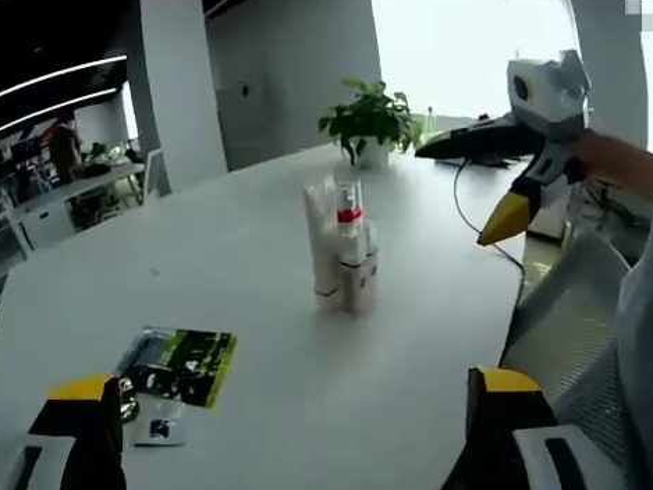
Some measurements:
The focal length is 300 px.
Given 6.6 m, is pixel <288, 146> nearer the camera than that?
yes
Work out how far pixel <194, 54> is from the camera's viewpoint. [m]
2.33 m or so.
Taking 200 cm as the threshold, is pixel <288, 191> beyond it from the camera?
no
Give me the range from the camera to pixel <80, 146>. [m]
Roughly 2.76 m from the viewpoint.
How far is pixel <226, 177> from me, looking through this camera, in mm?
1190 mm.
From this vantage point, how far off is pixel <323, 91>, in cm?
Approximately 265 cm.
